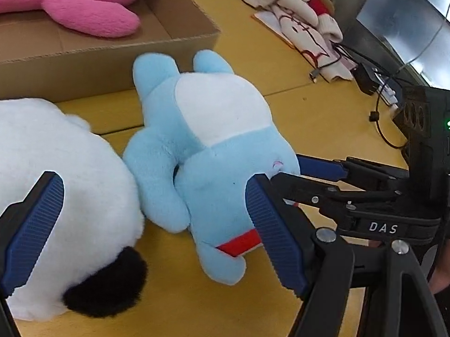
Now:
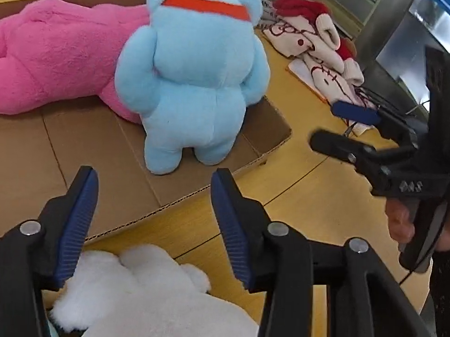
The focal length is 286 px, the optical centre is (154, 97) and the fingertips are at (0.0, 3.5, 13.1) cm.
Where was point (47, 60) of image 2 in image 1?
out of view
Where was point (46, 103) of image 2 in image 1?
out of view
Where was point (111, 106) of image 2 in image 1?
[50, 12]
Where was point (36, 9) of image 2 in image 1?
out of view
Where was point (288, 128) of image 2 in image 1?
[215, 28]
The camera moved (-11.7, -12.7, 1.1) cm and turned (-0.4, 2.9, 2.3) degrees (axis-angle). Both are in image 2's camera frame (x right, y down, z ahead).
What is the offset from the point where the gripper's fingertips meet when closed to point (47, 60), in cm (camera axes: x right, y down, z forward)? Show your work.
In image 1: out of view, so can't triangulate
Depth by eye ≈ 29.9 cm
Right of the camera ≈ -11.9 cm
Down from the camera ≈ -4.1 cm
From the fingertips = (right, down, depth) - fingertips = (-11.9, -4.1, 29.9) - (0.0, 3.5, 13.1) = (-11.9, -7.6, 16.8) cm
Is that point where the fingertips would close? no
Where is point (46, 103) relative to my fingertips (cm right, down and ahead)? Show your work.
In image 1: out of view, so can't triangulate
Depth by eye ≈ 33.3 cm
Right of the camera ≈ -13.3 cm
Down from the camera ≈ 0.7 cm
From the fingertips = (right, down, depth) - fingertips = (-13.3, 0.7, 33.3) - (0.0, 3.5, 13.1) = (-13.3, -2.8, 20.2) cm
Is that point where the fingertips would close? no
